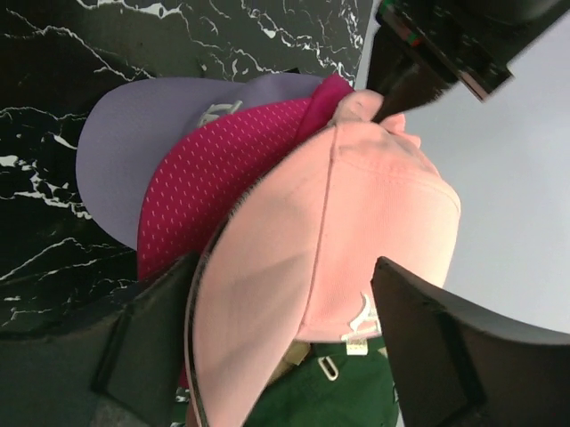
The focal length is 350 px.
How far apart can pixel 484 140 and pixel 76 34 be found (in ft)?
2.065

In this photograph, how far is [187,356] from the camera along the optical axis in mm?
121

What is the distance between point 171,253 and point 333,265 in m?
0.078

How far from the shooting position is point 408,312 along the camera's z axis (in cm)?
10.3

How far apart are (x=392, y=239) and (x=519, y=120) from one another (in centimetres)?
55.2

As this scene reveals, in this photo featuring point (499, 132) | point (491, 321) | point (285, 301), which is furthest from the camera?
point (499, 132)

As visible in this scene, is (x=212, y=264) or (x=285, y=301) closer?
(x=212, y=264)

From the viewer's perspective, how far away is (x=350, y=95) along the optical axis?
8.36 inches

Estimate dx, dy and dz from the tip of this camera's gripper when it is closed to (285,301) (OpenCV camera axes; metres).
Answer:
(0.000, 0.017, 0.004)

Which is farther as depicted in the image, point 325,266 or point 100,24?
point 100,24

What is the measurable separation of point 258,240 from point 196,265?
27 mm

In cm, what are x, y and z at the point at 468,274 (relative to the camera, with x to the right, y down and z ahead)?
(34.8, 11.0, 66.9)

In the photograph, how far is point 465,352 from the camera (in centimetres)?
6.9

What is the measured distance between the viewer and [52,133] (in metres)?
0.238

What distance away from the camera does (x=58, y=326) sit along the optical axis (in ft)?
0.249

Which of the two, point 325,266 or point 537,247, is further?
point 537,247

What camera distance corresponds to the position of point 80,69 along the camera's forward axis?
9.53 inches

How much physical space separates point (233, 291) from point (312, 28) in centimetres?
47.6

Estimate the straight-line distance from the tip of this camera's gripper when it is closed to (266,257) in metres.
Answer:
0.008

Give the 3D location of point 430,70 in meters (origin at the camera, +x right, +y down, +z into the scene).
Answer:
(0.076, -0.079, 0.185)

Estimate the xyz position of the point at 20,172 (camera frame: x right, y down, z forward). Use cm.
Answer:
(-17.7, -3.0, 22.8)

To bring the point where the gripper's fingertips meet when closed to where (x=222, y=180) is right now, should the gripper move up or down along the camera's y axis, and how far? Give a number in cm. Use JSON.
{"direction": "up", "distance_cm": 3.6}

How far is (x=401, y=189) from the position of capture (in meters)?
0.194

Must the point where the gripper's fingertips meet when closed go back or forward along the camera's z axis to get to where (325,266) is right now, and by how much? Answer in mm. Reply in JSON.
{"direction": "forward", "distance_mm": 22}

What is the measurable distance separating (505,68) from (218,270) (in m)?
0.166

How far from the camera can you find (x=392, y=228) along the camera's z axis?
194mm

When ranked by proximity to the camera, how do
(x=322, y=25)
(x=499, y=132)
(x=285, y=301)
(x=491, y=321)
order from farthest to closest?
(x=499, y=132) > (x=322, y=25) > (x=285, y=301) > (x=491, y=321)
